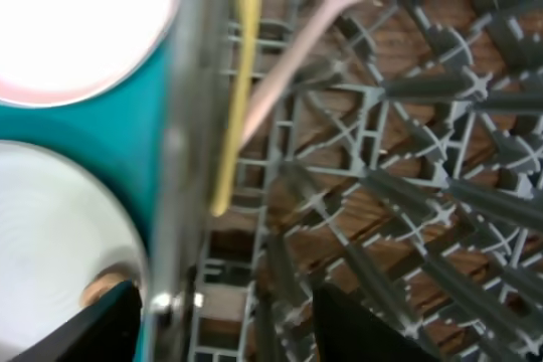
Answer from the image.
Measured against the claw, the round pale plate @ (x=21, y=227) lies left.
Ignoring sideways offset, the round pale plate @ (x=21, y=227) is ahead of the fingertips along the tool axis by 5 inches.
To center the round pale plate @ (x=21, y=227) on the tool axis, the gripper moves 6 inches to the left and 2 inches down.
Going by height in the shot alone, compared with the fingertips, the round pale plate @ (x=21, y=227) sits higher.
